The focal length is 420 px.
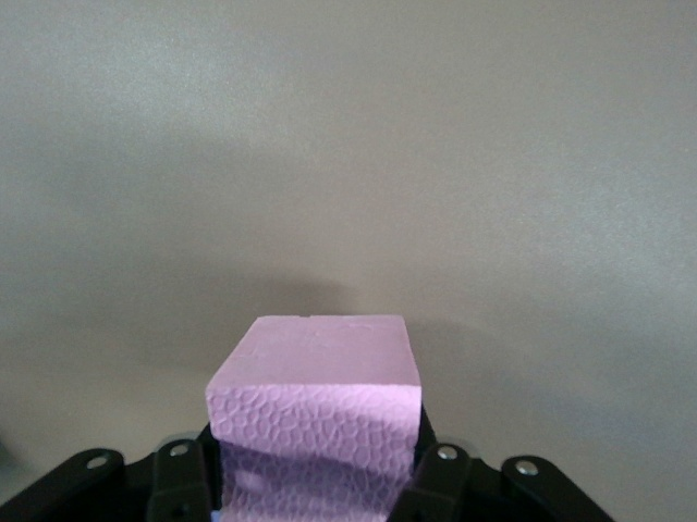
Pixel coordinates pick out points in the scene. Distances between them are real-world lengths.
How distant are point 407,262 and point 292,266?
63 millimetres

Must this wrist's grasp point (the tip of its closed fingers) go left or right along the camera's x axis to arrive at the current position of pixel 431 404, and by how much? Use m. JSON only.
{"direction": "right", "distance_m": 0.056}

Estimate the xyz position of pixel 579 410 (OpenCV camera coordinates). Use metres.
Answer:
(0.128, 0.081, 0.234)

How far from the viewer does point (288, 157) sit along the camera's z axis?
0.222 meters

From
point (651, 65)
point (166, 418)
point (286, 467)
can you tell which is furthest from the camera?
point (166, 418)

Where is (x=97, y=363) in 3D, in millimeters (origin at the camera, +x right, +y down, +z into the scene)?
(-153, 59, 251)

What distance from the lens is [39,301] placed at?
24.7 centimetres

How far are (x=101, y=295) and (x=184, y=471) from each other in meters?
0.178

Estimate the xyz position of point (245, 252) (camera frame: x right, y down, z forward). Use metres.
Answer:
(-0.059, -0.007, 0.232)

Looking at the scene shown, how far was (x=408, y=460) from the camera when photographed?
12.1cm

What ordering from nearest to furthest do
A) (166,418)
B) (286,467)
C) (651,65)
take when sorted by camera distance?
(286,467) < (651,65) < (166,418)

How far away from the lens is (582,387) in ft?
0.761

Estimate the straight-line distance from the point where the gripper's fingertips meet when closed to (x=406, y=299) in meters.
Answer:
0.089

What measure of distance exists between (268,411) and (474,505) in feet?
0.191

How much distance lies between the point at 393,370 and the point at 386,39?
0.543 ft

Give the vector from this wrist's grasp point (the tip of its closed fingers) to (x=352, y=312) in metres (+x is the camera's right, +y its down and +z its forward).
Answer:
(0.011, -0.036, 0.070)

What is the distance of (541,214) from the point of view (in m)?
0.218

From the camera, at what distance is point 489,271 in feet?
0.737

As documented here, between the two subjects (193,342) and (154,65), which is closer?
(154,65)

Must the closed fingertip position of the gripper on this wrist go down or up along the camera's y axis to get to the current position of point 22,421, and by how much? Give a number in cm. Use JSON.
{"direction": "down", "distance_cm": 3.5}

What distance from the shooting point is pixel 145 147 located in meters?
0.226

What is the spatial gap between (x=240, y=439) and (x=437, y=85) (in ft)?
0.600

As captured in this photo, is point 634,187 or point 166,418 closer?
point 634,187

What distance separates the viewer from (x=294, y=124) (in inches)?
8.62

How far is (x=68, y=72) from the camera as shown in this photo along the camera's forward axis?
222 mm

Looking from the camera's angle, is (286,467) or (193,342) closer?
(286,467)

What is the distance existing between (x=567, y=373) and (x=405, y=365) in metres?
0.146
